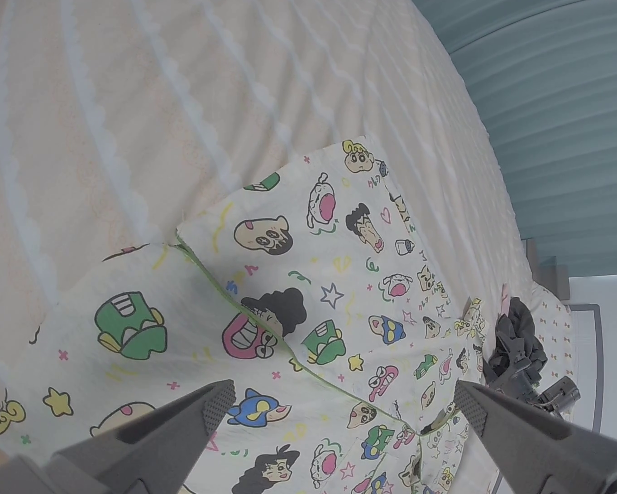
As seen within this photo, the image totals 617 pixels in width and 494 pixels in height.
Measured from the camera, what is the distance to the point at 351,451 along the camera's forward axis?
0.206m

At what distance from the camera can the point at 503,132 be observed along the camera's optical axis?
3.167ft

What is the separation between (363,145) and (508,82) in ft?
4.205

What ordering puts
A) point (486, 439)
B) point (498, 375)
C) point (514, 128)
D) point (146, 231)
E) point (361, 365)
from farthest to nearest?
point (514, 128)
point (498, 375)
point (361, 365)
point (146, 231)
point (486, 439)

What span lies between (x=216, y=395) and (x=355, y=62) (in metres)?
0.440

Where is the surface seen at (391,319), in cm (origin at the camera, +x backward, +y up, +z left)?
(-27.1, -9.0, -10.2)

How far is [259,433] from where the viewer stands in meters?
0.160

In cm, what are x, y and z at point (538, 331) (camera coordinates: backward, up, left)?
(-75.6, -39.0, -110.1)

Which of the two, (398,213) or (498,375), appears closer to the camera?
(398,213)

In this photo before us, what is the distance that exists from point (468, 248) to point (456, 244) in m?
0.068

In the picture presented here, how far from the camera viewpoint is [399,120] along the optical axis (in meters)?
0.371

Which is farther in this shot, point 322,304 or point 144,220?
point 322,304

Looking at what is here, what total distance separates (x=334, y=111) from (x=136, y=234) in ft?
0.826

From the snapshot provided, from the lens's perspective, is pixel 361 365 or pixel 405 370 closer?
pixel 361 365

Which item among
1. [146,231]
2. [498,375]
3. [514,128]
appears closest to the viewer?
[146,231]

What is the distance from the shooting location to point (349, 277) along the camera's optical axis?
0.244 metres

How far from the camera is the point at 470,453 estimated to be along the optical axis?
0.385 m

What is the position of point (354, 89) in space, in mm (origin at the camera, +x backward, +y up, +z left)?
(-304, 230, -59)

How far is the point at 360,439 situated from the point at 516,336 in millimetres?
669

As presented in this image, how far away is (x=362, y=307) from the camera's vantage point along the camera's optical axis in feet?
0.817

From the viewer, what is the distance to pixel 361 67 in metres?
0.326

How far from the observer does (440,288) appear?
1.149ft

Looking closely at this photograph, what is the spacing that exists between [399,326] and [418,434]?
194 mm
